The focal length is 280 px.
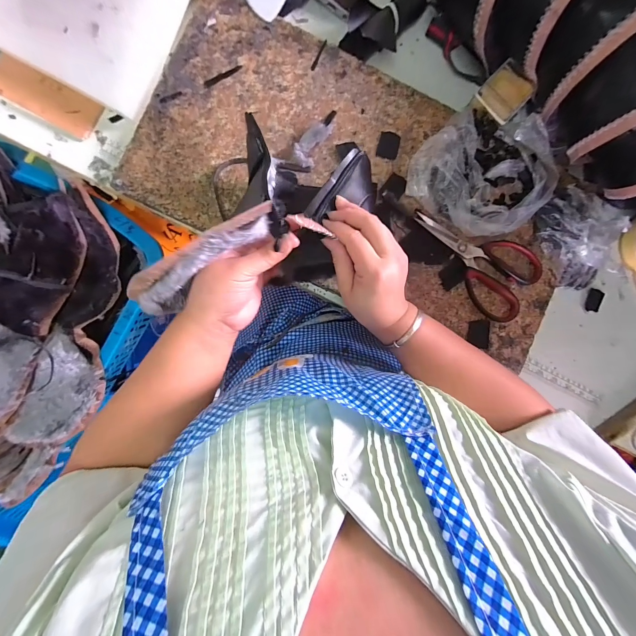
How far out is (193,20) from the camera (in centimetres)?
36.1

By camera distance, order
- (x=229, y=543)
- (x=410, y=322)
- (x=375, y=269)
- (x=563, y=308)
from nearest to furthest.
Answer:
(x=229, y=543), (x=375, y=269), (x=410, y=322), (x=563, y=308)

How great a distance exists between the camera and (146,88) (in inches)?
14.19

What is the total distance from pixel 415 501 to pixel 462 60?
22.53 inches

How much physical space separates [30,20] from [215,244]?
420 millimetres

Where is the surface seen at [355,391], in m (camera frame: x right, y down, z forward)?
(0.031, 0.061, 0.231)

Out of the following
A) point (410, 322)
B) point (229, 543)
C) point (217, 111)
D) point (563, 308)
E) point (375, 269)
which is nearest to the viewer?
point (229, 543)

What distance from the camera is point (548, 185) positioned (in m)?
0.363

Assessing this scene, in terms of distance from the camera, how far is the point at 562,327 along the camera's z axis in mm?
420

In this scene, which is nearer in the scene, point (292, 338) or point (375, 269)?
point (375, 269)

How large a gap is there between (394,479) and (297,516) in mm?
66

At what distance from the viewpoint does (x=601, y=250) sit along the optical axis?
38.0 centimetres

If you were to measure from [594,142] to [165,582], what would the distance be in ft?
1.877

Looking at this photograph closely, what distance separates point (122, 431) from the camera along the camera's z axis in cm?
25.5

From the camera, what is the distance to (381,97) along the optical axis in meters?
0.379

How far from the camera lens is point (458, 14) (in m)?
0.376

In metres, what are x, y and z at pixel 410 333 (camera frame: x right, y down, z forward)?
(0.097, 0.016, 0.290)

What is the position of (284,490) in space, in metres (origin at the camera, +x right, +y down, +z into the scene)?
(-0.021, 0.109, 0.175)

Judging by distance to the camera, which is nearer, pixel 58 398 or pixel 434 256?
pixel 434 256

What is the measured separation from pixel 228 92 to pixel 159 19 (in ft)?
0.378

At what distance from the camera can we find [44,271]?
18.79 inches

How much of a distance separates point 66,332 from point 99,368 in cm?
7.4

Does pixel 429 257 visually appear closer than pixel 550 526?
No
